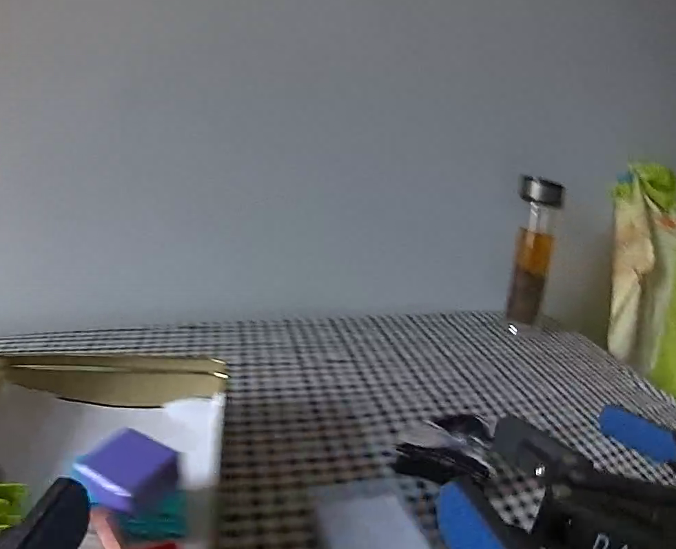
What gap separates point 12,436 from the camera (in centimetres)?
21.4

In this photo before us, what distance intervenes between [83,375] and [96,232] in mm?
214

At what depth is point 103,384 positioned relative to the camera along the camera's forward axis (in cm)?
27.1

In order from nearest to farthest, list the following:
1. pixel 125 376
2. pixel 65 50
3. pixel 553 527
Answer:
pixel 553 527 < pixel 125 376 < pixel 65 50

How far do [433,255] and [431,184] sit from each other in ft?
0.31

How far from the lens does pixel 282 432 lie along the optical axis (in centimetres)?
29.0

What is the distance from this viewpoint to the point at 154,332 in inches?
17.14

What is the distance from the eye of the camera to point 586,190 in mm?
618

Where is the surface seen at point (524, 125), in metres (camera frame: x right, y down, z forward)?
(0.277, -0.227, 0.551)

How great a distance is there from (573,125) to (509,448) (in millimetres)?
626

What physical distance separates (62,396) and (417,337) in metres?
0.38

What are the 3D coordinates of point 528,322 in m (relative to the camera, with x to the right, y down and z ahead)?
(0.270, 0.055, 0.550)

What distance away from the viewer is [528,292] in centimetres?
54.2

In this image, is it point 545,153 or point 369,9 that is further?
point 545,153

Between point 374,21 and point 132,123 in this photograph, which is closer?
point 132,123

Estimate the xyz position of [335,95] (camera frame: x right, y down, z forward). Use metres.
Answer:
(0.004, -0.211, 0.464)

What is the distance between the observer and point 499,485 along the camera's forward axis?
0.25m

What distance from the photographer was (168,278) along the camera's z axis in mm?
459

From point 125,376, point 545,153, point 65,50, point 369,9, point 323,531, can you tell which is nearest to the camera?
point 323,531

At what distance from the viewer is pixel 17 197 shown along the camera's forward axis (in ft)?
1.23

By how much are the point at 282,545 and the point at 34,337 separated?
38.9cm

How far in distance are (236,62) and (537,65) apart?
435 mm

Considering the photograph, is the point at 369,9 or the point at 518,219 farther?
the point at 518,219
